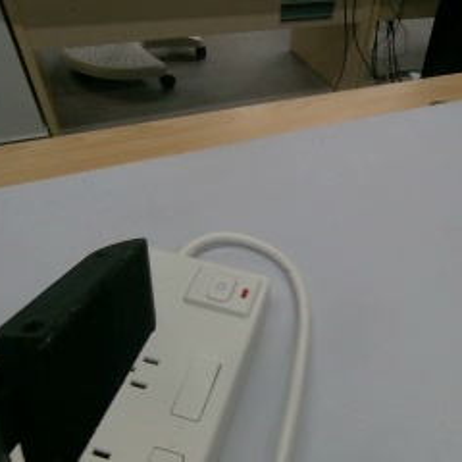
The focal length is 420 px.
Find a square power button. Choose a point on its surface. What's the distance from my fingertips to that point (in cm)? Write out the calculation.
Where the fingertips would meet: pixel (324, 259), depth ≈ 11.4 cm
Square power button: pixel (224, 289), depth ≈ 23.8 cm
Forward = object depth − fingertip depth = 23.8 − 11.4 = 12.4 cm
Right of the fingertips ≈ -4.6 cm
Down from the fingertips ≈ 2.6 cm
Distance = √(forward² + right² + down²) = √(12.4² + (-4.6)² + 2.6²) = 13.5 cm
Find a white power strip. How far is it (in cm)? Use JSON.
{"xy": [162, 426], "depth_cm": 18.3}
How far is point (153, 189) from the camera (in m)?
0.336
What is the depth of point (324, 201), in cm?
34.5
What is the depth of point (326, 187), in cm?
35.8
